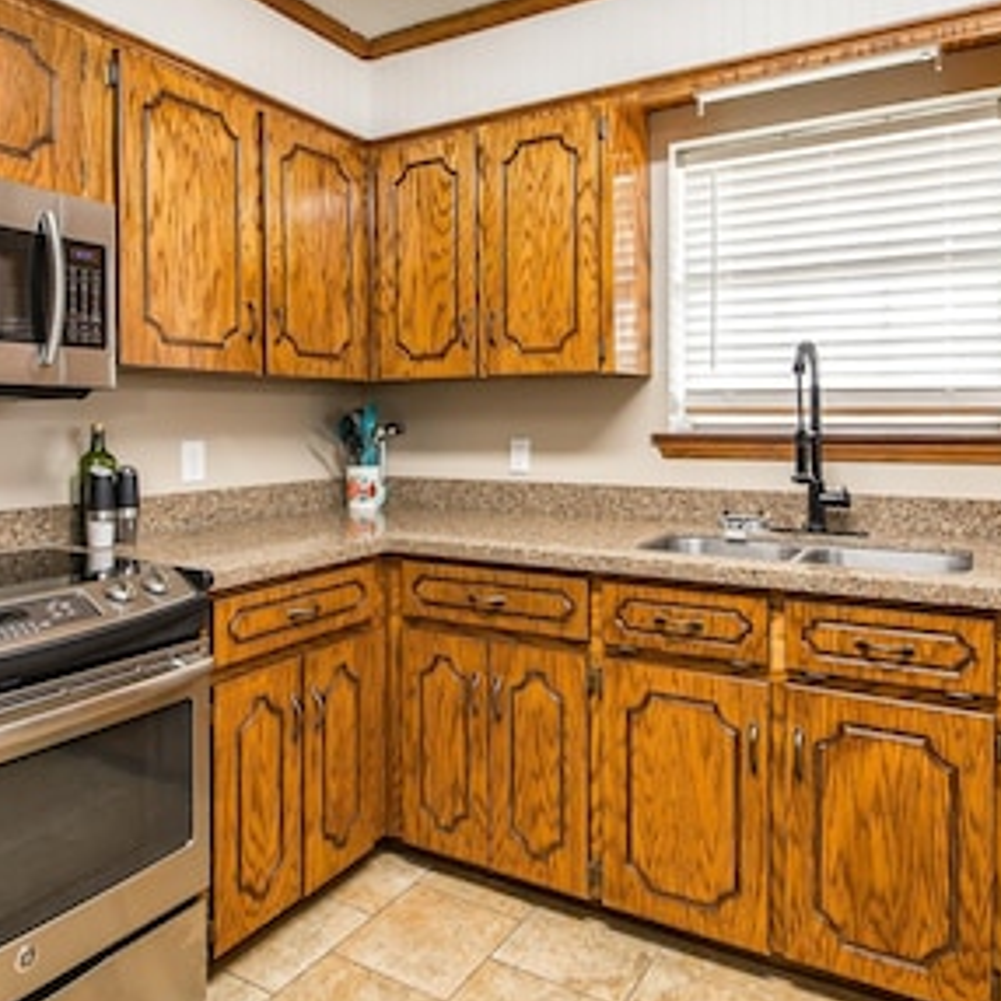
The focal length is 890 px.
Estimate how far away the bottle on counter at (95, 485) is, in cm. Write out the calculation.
Endpoints: (93, 424), (93, 542)
Physical span ≈ 30.0 cm
Apparent span = 542 - 424 = 118 px
Distance = focal length × physical span / apparent span = 890 × 30.0 / 118 = 226.3 cm
